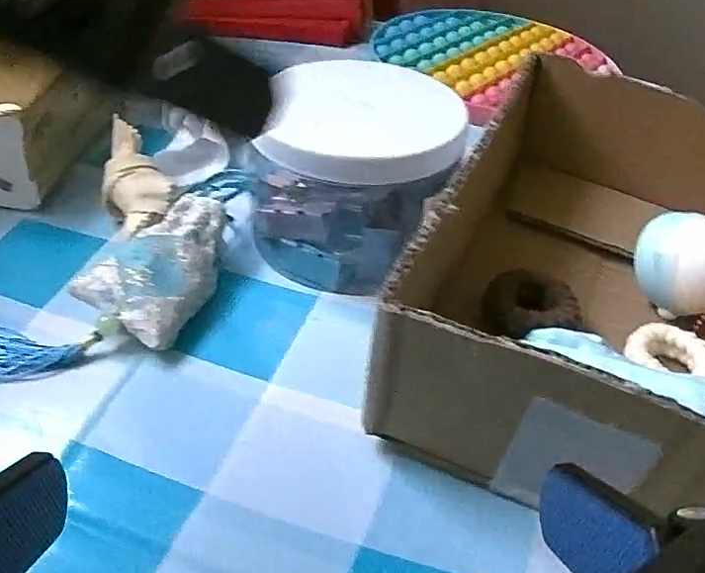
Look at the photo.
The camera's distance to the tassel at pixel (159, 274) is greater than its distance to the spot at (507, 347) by 3.4 inches.
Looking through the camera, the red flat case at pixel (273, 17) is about 21.5 inches away.
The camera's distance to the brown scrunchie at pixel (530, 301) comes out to 11.8 inches.
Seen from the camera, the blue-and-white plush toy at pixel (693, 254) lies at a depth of 11.3 inches.
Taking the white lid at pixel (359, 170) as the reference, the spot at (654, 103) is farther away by 2.7 inches.
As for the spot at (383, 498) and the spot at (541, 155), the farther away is the spot at (541, 155).
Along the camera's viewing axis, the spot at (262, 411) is 10.5 inches out.
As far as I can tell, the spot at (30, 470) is 4.7 inches from the camera.
